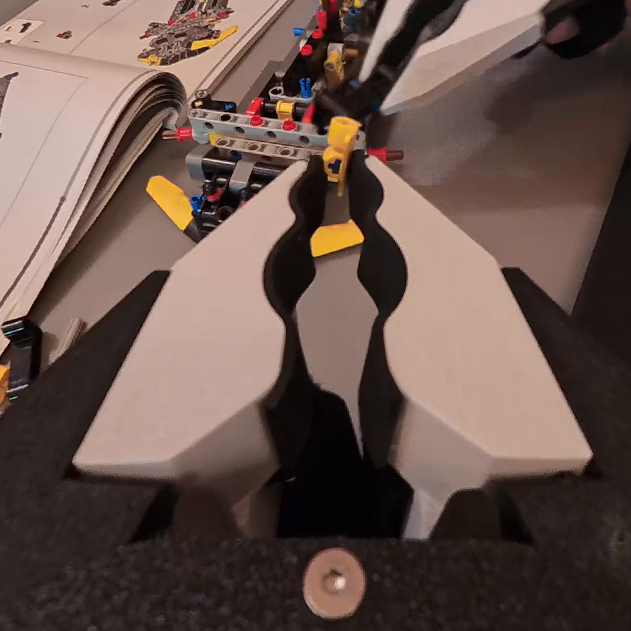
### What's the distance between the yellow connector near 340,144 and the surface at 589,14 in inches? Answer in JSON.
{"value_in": 4.9}

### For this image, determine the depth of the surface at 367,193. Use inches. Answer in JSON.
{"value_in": 4.6}

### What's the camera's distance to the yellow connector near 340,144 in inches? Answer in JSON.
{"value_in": 5.1}

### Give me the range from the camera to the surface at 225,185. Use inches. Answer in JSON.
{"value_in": 8.2}

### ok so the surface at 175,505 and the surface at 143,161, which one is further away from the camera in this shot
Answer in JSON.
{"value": "surface at 143,161"}

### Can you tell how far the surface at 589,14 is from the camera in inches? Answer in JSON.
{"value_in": 6.8}

